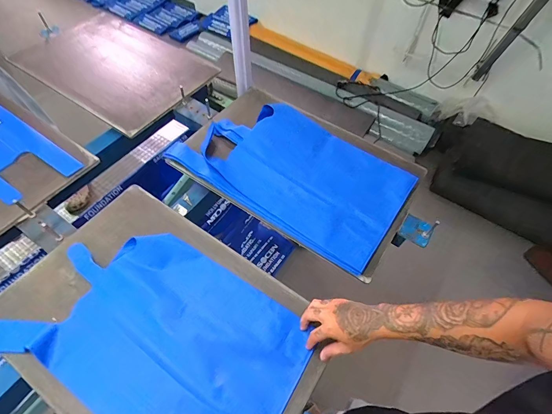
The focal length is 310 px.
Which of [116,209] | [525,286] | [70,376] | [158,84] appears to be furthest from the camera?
[525,286]

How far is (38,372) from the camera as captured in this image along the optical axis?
53.0 cm

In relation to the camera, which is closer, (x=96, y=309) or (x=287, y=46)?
(x=96, y=309)

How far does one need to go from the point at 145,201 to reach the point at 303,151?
441 mm

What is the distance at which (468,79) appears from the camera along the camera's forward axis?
1771 millimetres

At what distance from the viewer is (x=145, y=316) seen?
592 mm

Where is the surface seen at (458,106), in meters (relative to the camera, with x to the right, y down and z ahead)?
(1.197, -0.657, 2.008)

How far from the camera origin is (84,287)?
0.623 metres

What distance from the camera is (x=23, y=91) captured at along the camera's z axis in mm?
1140

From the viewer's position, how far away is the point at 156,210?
735mm

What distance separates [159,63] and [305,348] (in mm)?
957

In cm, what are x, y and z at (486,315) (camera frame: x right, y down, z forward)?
(29.5, 15.3, 43.1)

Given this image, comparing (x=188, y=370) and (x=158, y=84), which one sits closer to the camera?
(x=188, y=370)

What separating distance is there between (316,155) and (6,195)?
2.519ft

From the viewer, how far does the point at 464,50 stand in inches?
64.44

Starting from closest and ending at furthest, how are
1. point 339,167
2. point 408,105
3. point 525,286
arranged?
1. point 339,167
2. point 525,286
3. point 408,105

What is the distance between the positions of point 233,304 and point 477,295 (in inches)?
64.61

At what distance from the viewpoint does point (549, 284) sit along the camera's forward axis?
1583 millimetres

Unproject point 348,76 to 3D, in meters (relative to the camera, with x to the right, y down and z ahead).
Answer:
(0.460, -0.829, 1.949)

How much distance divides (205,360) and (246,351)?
0.076 metres

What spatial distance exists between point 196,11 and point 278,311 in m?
2.403

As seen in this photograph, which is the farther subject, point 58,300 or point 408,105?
point 408,105

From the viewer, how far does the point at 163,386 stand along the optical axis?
0.538m
